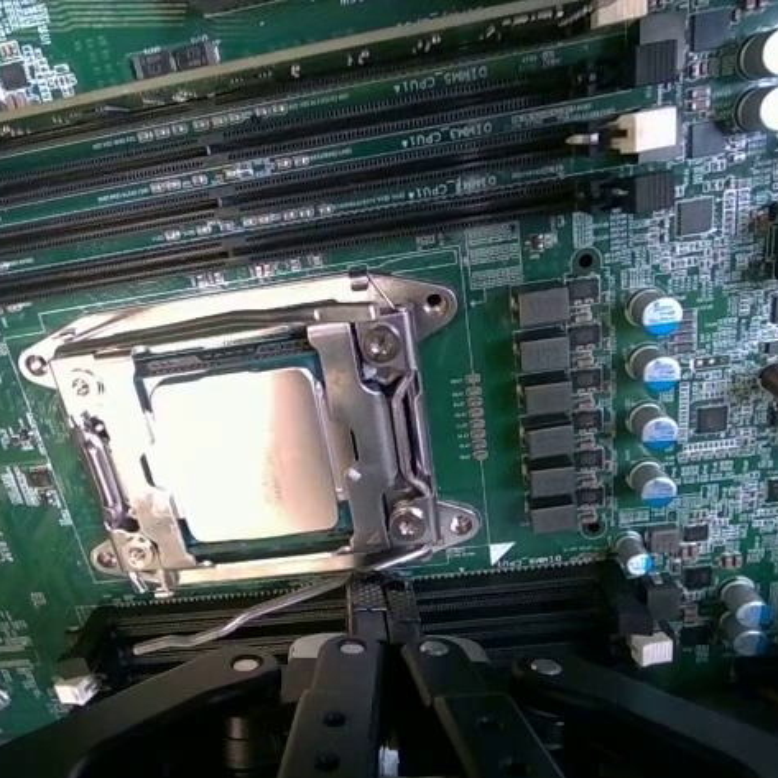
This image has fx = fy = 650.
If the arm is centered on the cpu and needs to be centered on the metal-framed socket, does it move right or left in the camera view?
right
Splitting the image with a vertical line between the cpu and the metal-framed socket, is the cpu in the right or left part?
left
